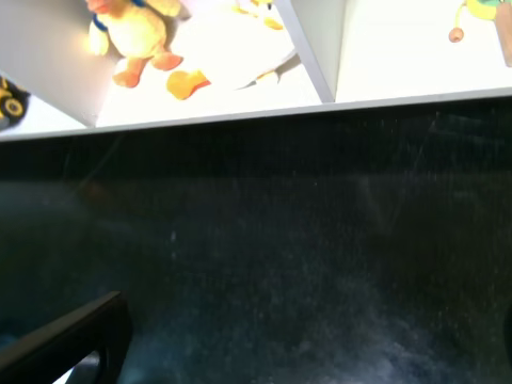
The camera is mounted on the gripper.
Input: sideways move needed to align with the yellow plush duck seen at <125, 20>?
Output: Left: 0.203 m
Input: Please estimate how far the yellow plush duck seen at <125, 20> lies ahead of the gripper tips along its pointing axis.
Output: 0.364 m
